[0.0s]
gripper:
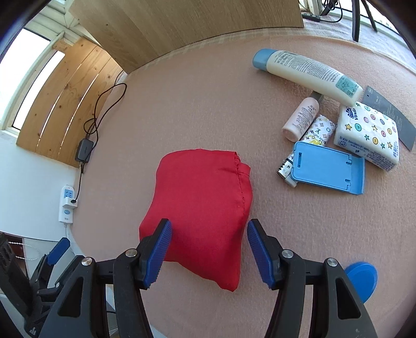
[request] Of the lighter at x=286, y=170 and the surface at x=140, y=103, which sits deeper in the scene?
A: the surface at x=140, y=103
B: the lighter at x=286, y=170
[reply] A: the surface at x=140, y=103
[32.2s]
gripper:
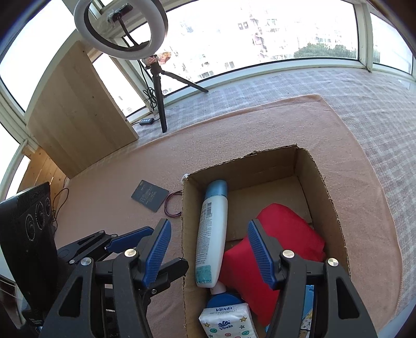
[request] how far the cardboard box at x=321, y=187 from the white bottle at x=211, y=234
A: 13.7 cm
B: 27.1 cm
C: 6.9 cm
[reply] A: 13.7 cm
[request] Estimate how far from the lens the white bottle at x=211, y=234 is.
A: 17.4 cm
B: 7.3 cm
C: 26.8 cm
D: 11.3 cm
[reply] A: 17.4 cm
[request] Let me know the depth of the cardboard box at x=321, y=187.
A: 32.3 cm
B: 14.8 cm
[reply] B: 14.8 cm
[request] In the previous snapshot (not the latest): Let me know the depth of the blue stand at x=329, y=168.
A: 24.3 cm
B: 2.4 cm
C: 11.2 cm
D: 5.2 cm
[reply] C: 11.2 cm
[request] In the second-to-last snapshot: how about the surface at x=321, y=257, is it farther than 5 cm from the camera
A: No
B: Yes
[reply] B: Yes
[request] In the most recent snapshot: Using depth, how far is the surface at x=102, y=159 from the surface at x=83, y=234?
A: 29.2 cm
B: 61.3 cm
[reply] A: 29.2 cm
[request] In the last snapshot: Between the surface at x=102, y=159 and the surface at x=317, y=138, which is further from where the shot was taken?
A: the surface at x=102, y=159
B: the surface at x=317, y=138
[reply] A: the surface at x=102, y=159
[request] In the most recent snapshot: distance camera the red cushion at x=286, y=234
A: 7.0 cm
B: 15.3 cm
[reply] B: 15.3 cm
